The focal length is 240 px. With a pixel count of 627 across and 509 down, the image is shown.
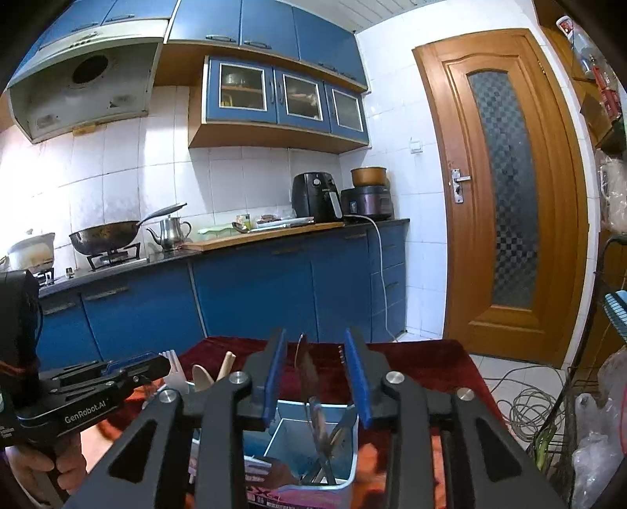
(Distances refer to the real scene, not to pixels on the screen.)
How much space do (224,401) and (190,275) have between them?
70.3 centimetres

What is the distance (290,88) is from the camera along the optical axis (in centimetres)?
100.6

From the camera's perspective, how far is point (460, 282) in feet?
3.729

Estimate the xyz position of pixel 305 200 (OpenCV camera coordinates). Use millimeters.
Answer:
(-45, -366, 1191)

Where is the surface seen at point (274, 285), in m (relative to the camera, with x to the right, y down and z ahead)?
(-0.145, 0.050, 0.869)

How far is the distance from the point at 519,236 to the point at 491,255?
192mm

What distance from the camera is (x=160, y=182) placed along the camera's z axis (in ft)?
3.132

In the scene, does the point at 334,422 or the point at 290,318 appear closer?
the point at 334,422

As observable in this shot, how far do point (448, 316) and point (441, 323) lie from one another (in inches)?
5.72

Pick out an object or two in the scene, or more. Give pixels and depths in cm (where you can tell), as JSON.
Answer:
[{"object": "metal knife", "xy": [308, 372]}, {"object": "wooden door", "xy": [506, 188], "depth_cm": 85.0}, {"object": "light blue divided utensil holder", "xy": [353, 439], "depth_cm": 14.5}]

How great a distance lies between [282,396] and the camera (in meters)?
0.319

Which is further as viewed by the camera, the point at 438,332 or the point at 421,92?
the point at 438,332

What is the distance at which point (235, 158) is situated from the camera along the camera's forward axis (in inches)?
46.95

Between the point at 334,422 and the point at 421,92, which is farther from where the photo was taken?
the point at 421,92

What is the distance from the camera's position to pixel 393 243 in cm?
134.6

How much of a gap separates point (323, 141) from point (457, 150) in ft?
2.619

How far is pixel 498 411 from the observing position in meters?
0.201

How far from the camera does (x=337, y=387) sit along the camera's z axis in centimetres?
33.1
